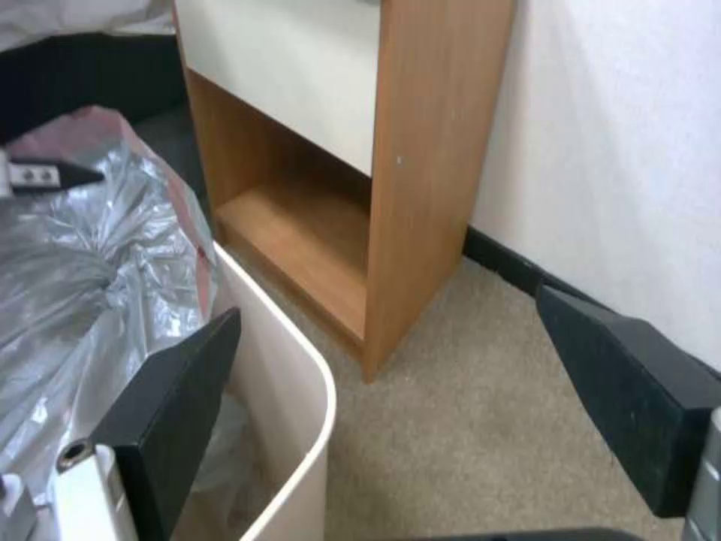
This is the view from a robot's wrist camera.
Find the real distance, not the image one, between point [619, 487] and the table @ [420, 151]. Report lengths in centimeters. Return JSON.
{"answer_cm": 46.4}
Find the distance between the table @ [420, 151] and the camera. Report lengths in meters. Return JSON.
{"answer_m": 0.453}
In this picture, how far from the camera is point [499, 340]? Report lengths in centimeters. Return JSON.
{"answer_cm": 66.4}
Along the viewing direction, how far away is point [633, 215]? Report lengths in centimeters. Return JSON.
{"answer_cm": 55.8}
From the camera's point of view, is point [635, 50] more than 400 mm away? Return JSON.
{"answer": true}
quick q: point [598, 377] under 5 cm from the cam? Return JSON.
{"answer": false}
